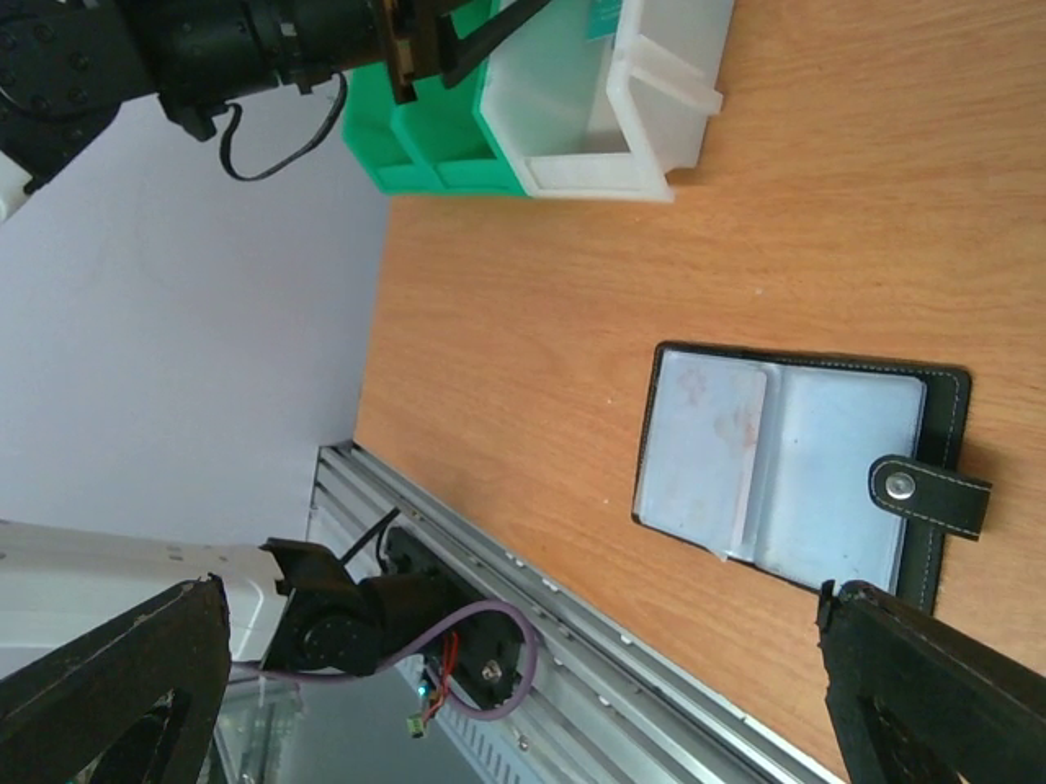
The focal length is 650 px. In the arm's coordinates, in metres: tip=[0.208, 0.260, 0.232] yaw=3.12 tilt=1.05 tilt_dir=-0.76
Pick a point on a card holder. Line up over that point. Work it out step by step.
Card holder: at (804, 466)
Going straight down, the gripper lands at: (1018, 545)
Gap right in the picture ≈ -0.073 m
Gap up in the picture ≈ 0.030 m
Picture right, in the arm's axes = (cos(yaw), sin(yaw)) = (cos(3.12), sin(3.12)) = (-1.000, 0.022)
Picture up, in the arm's axes = (-sin(yaw), cos(yaw)) = (-0.022, -1.000)
Move = gap right × picture right + gap up × picture up = -0.073 × (-1.000, 0.022) + 0.030 × (-0.022, -1.000) = (0.072, -0.032) m
Goal = tip + move = (0.208, 0.260) + (0.072, -0.032) = (0.280, 0.228) m
Length of the move = √(0.072² + (-0.032)²) = 0.079 m
Lined up before moving (within 0.02 m)? 0.079 ≥ 0.02, so no
